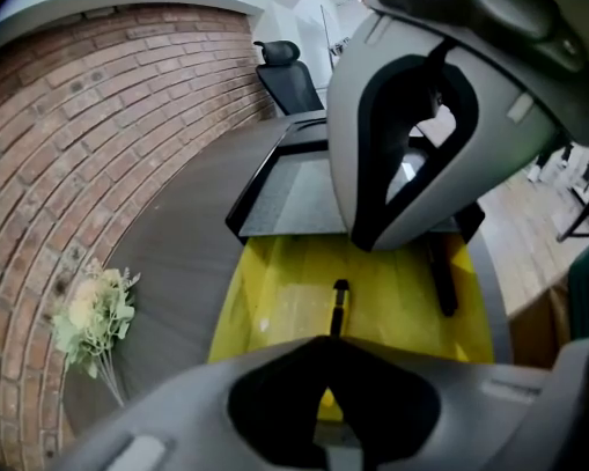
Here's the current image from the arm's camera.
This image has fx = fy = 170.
The z-distance from the camera to the open black box at <299, 196> is 17.5cm.
From the camera's viewpoint, the closer of the spot at pixel <472, 294> and the yellow tray at <277, 292> is the spot at pixel <472, 294>.
Seen from the camera, the spot at pixel <464, 292> lies at a depth of 9.9cm.
Looking at the spot at pixel <166, 182> and the spot at pixel <369, 108>, the camera sits closer to the spot at pixel <369, 108>.
